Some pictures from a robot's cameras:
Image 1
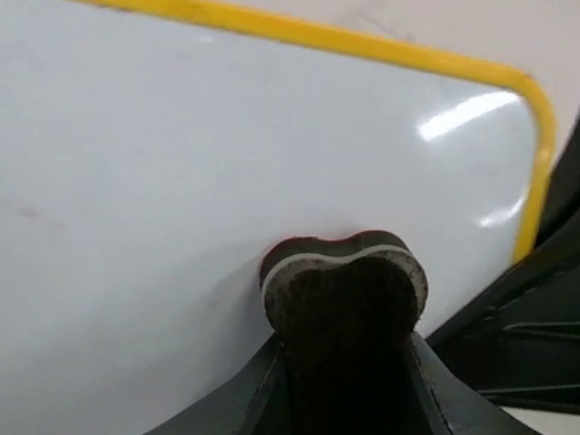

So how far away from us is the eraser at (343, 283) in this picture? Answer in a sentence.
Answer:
The eraser at (343, 283) appears at a camera distance of 12.4 cm.
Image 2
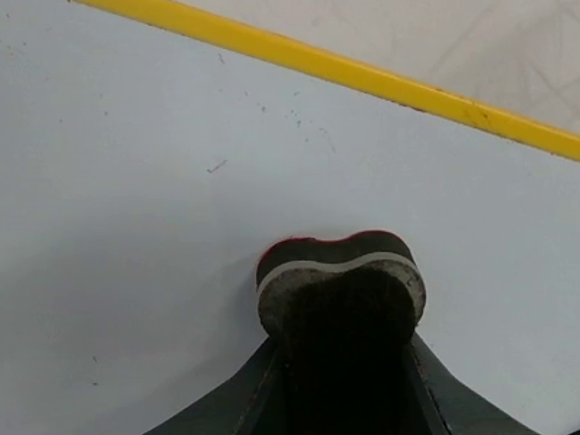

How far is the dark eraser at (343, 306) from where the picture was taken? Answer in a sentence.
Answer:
From the viewpoint of this photo, the dark eraser at (343, 306) is 12.4 cm away.
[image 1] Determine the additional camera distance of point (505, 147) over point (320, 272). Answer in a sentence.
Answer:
The depth gap between point (320, 272) and the farther point (505, 147) is 2.2 cm.
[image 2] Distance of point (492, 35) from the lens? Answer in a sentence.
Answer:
Along the camera's viewing axis, point (492, 35) is 31.8 cm out.
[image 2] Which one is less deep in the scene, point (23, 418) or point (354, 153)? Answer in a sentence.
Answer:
Between point (23, 418) and point (354, 153), the one closer to the camera is point (354, 153).
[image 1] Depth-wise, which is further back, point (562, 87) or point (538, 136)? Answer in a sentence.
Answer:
Comparing how far point (562, 87) and point (538, 136) are from the camera, the farther is point (562, 87).
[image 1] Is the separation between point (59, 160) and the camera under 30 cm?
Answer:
Yes
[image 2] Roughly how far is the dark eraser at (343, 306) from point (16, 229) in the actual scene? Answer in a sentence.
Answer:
The real-world distance between the dark eraser at (343, 306) and point (16, 229) is approximately 7.7 cm.
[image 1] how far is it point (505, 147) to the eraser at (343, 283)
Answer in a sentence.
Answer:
The Euclidean distance from point (505, 147) to the eraser at (343, 283) measures 5.9 cm.
